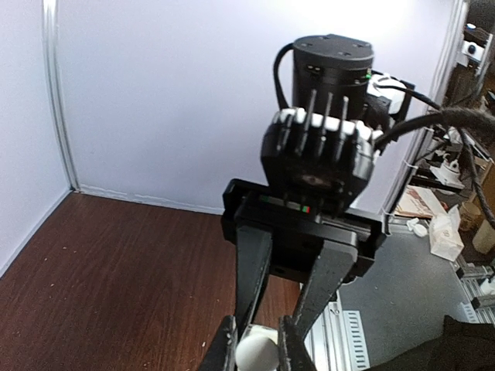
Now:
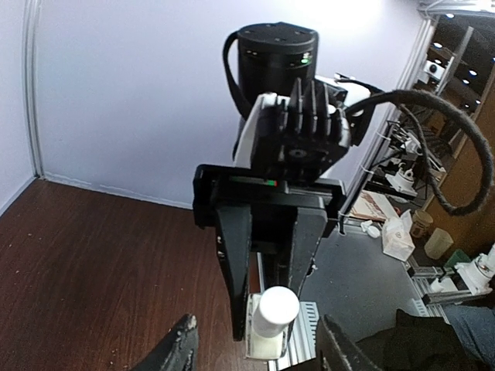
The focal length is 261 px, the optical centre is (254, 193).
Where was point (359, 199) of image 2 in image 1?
[404, 196]
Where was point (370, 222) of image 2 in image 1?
[417, 220]
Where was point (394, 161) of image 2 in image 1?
[438, 152]
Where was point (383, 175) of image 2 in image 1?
[428, 167]
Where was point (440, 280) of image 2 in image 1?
[490, 281]
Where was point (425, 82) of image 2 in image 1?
[465, 65]
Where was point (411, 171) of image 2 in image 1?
[456, 162]
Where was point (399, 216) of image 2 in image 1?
[446, 211]
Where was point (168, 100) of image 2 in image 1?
[196, 105]
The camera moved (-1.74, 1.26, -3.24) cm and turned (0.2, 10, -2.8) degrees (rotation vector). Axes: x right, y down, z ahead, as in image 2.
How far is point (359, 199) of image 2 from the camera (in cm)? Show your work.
Match in image 1: (404, 196)
Lens distortion: too large to triangulate
Depth by eye ≈ 99.7 cm
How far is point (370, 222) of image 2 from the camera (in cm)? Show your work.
Match in image 1: (417, 220)
Lens distortion: too large to triangulate
Depth by eye ≈ 87.1 cm
